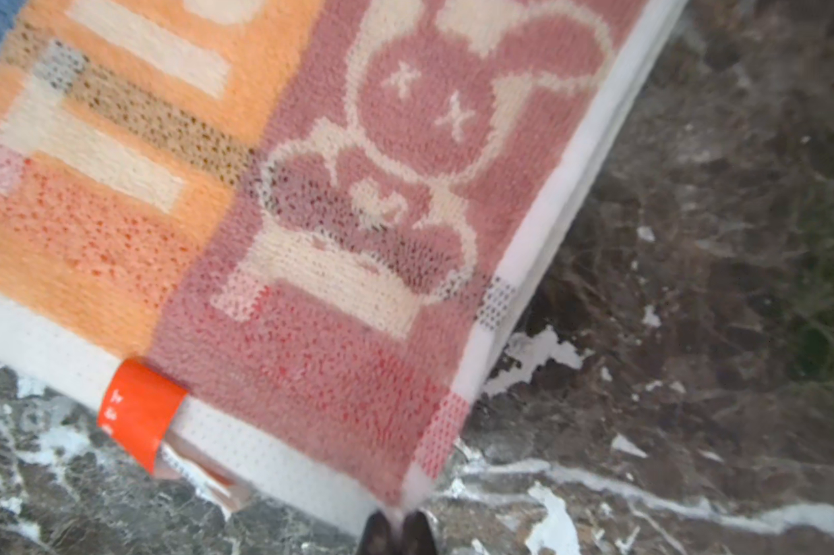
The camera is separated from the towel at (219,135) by 10cm.
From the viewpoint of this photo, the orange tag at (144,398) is 10cm away.
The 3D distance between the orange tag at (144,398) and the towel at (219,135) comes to 6cm.
